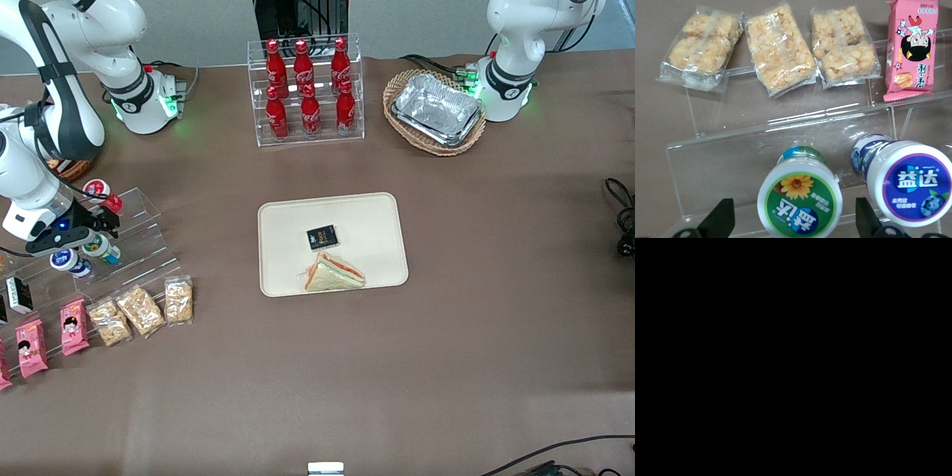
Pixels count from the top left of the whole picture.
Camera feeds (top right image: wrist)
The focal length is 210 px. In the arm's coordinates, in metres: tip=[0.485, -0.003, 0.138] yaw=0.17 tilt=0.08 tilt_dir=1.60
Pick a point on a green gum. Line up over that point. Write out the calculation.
Green gum: pixel (799, 201)
Going straight down, the gripper lands at: (796, 200)
Offset right in the image ≈ 0.004 m
Offset up in the image ≈ 0.010 m
Image right, in the arm's axes = (cos(yaw), sin(yaw)) = (cos(0.17), sin(0.17)) = (0.986, 0.169)
Image up, in the arm's axes = (-sin(yaw), cos(yaw)) = (-0.169, 0.986)
Move = offset right × image right + offset up × image up = 0.004 × (0.986, 0.169) + 0.010 × (-0.169, 0.986) = (0.002, 0.011) m
Goal = tip + move = (0.485, -0.003) + (0.002, 0.011) = (0.487, 0.008) m
Distance to move = √(0.002² + 0.011²) = 0.011 m
Already lined up (within 0.02 m)? 0.011 < 0.02, so yes
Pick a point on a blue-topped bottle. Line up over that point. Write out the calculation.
Blue-topped bottle: pixel (912, 182)
Going straight down, the gripper lands at: (796, 200)
Offset right in the image ≈ 0.074 m
Offset up in the image ≈ 0.020 m
Image right, in the arm's axes = (cos(yaw), sin(yaw)) = (cos(0.17), sin(0.17)) = (0.986, 0.169)
Image up, in the arm's axes = (-sin(yaw), cos(yaw)) = (-0.169, 0.986)
Move = offset right × image right + offset up × image up = 0.074 × (0.986, 0.169) + 0.020 × (-0.169, 0.986) = (0.070, 0.032) m
Goal = tip + move = (0.485, -0.003) + (0.070, 0.032) = (0.555, 0.029) m
Distance to move = √(0.070² + 0.032²) = 0.077 m
Already lined up (within 0.02 m)? 0.077 ≥ 0.02, so no
